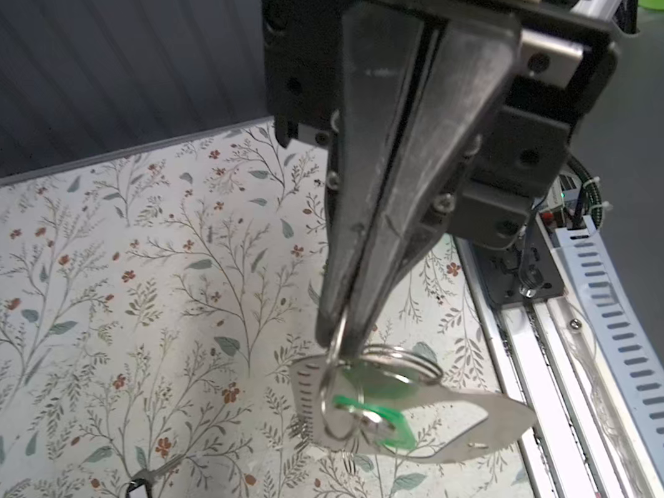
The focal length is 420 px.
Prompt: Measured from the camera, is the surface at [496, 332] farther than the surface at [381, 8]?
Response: Yes

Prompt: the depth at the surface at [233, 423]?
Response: Around 15.1 in

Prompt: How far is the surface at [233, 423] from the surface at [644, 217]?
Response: Around 17.8 in

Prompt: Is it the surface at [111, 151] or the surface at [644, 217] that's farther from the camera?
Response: The surface at [111, 151]

